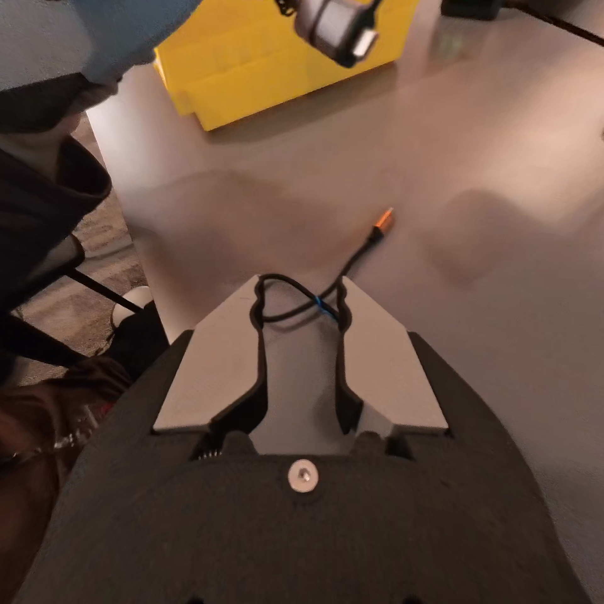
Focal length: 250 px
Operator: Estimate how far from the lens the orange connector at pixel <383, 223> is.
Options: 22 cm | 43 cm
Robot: 22 cm
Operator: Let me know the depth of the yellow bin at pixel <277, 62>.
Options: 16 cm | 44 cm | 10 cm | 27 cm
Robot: 27 cm
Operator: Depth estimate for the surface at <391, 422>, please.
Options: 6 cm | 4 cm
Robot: 6 cm
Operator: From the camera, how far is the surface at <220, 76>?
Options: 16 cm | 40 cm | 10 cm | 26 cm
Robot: 26 cm
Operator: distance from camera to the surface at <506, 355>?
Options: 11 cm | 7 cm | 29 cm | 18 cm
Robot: 18 cm
